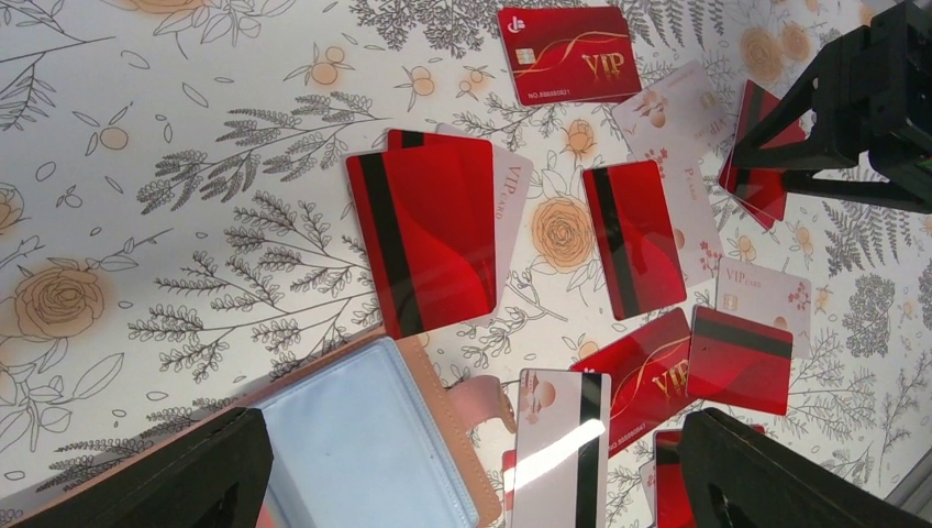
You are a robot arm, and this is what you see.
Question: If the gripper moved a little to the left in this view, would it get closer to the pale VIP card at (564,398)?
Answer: no

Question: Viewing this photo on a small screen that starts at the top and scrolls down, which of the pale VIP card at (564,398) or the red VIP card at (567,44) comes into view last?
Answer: the pale VIP card

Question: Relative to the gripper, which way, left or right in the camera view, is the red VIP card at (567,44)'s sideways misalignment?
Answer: right

